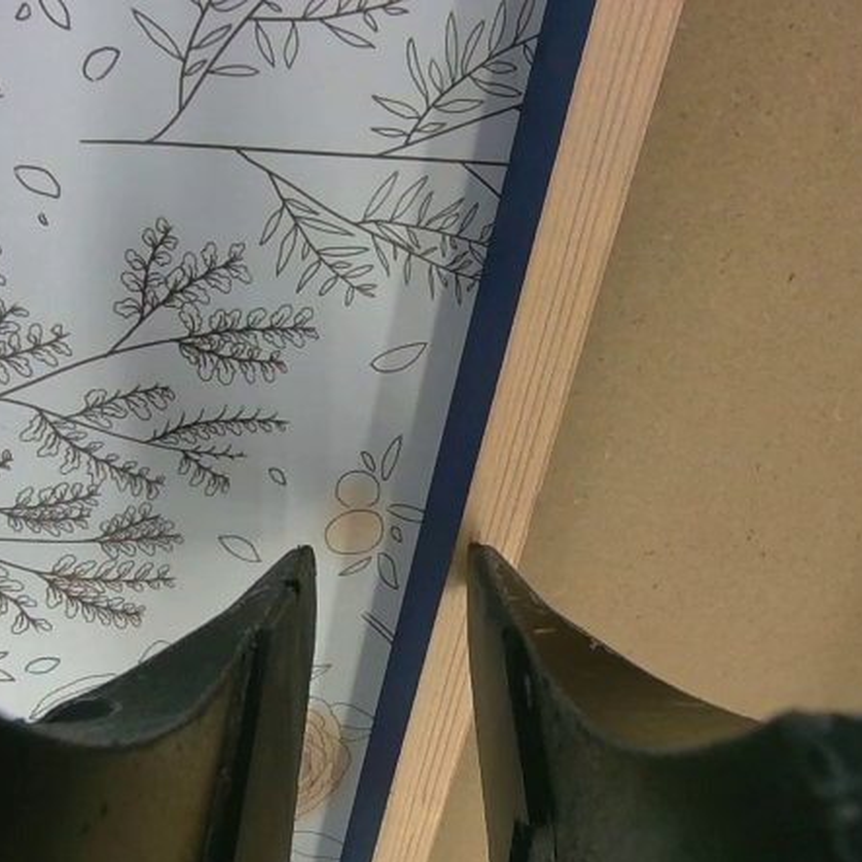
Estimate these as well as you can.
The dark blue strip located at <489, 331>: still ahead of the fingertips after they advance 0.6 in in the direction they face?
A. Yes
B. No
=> A
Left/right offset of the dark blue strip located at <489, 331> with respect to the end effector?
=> right 1.9 cm
